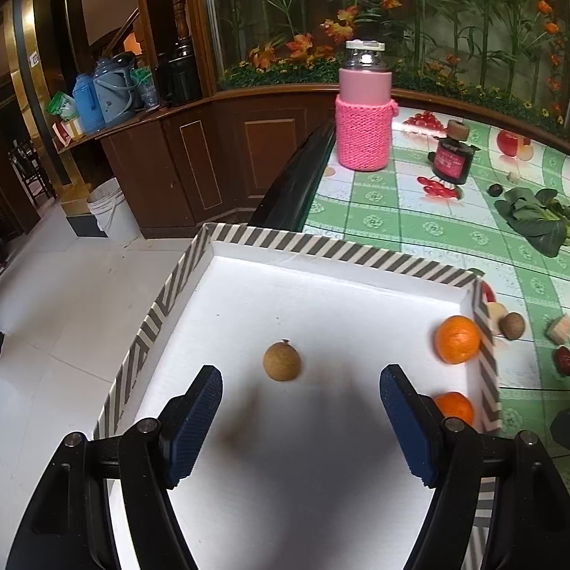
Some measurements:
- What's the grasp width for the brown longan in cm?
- 2.3cm
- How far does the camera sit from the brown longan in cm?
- 16.1cm
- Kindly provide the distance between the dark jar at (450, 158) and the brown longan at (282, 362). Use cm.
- 35.1cm
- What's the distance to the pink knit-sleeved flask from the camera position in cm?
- 27.7cm
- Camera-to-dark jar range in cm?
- 31.3cm
